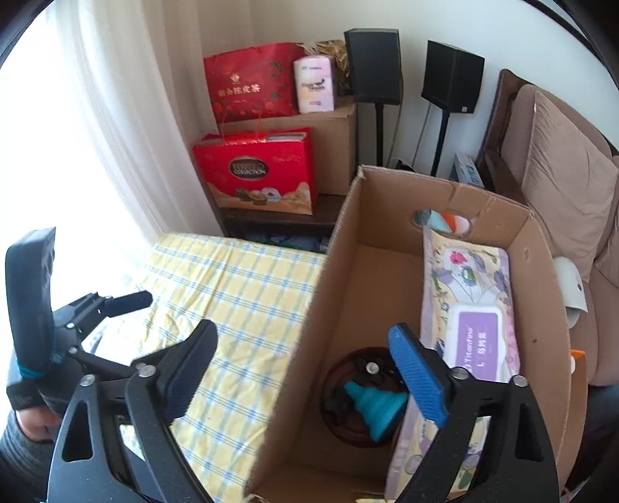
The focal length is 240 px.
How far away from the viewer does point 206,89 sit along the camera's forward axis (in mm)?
488

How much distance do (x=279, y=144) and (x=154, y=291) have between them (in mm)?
416

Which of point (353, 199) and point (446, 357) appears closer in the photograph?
point (446, 357)

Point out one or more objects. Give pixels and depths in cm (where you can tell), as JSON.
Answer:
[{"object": "teal funnel", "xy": [371, 406], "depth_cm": 19.1}, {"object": "box", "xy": [341, 286]}]

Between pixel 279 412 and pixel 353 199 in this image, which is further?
pixel 353 199

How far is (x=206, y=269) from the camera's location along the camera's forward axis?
378mm

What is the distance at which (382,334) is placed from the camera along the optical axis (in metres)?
0.281

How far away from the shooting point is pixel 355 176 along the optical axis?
0.773 meters

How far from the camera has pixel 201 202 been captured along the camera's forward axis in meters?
0.592

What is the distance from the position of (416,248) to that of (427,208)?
0.076 m

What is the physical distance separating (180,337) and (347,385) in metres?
0.246

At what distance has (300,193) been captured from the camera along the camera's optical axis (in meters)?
0.633

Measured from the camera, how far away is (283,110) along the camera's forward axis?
0.531m

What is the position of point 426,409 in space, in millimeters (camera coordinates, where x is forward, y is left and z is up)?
(64, -44, -55)

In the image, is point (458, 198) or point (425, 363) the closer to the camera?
point (425, 363)

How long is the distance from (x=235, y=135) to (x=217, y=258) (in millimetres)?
377

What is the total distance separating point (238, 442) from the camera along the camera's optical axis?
21.5 cm

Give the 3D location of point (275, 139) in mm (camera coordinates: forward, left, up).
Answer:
(516, 67, 278)
